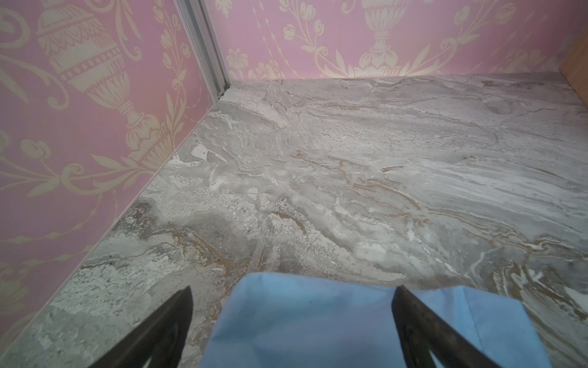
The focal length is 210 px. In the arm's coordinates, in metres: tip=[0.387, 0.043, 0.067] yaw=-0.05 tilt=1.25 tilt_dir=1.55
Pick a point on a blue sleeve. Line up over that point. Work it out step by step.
Blue sleeve: pixel (317, 325)
Spot straight below the gripper: (298, 320)
Offset right in the image ≈ 0.012 m
Offset up in the image ≈ -0.001 m
Image right, in the arm's axes = (cos(yaw), sin(yaw)) = (cos(-0.05), sin(-0.05)) = (0.999, -0.050)
Image up, in the arm's axes = (-sin(yaw), cos(yaw)) = (0.050, 0.999)
Move = offset right * image right + offset up * image up = 0.012 * (0.999, -0.050) + (-0.001) * (0.050, 0.999) = (0.012, -0.002) m
Target = tip + move = (0.387, 0.043) + (0.012, -0.002) = (0.399, 0.041) m
Length of the move = sqrt(0.012^2 + (-0.002)^2) = 0.012 m
Already lined up (within 0.02 m)? 0.012 < 0.02, so yes
